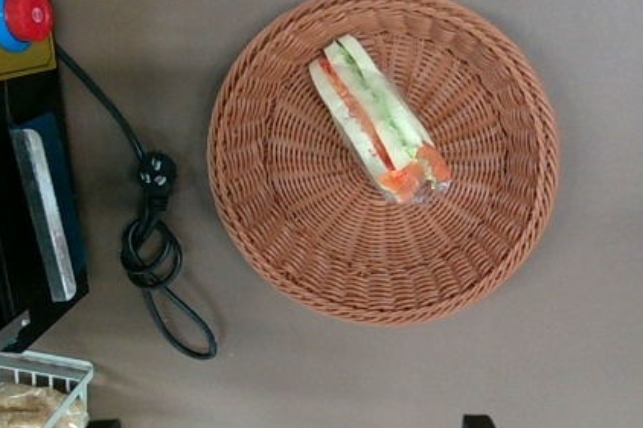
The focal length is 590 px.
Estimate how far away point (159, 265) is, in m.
0.600
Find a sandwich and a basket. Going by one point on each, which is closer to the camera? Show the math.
Sandwich: pixel (377, 118), depth ≈ 44.2 cm
Basket: pixel (495, 235), depth ≈ 53.0 cm
Comparison: 44.2 < 53.0
Closer to the camera: sandwich
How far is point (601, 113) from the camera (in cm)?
52.1
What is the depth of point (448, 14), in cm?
45.6
